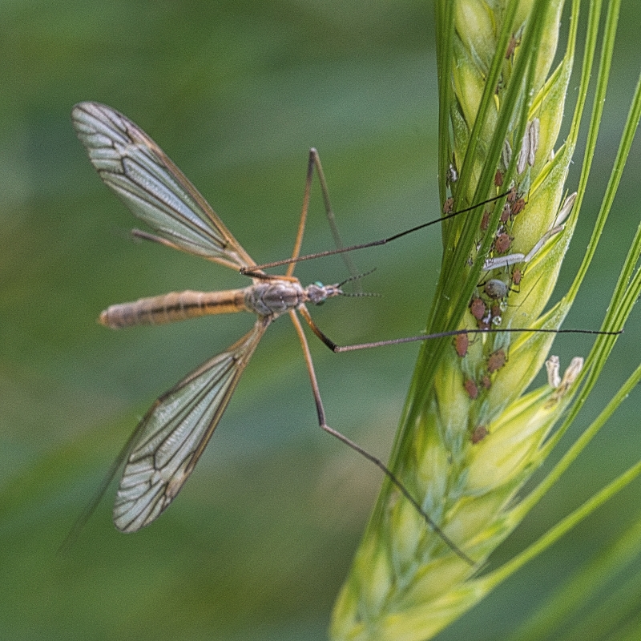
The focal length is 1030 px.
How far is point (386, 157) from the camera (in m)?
0.08
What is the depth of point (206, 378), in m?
0.07
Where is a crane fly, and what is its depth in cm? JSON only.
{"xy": [264, 298], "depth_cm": 7.8}
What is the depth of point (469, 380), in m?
0.05
